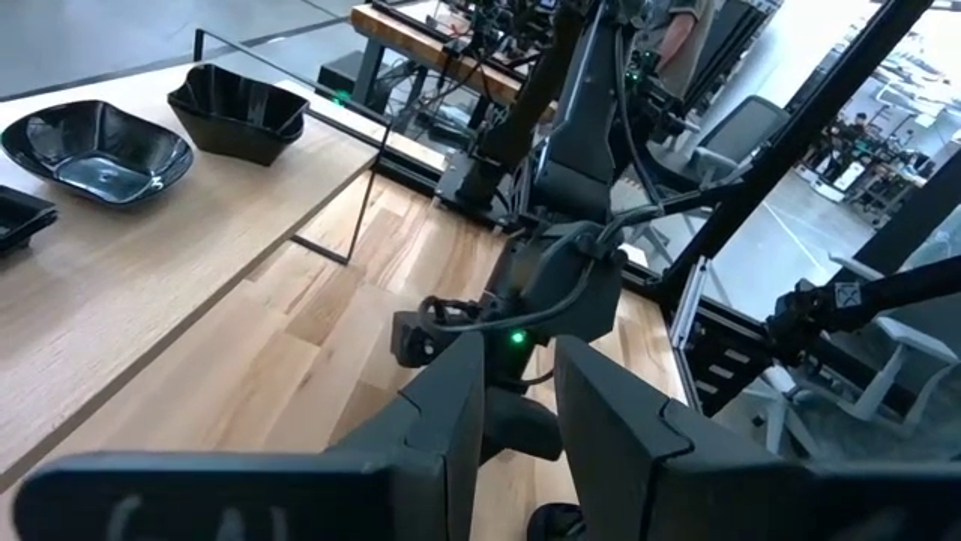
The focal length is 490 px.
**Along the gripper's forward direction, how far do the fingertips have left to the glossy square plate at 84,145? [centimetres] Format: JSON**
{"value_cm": 21.3}

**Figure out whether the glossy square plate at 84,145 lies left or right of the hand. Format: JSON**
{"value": "left"}

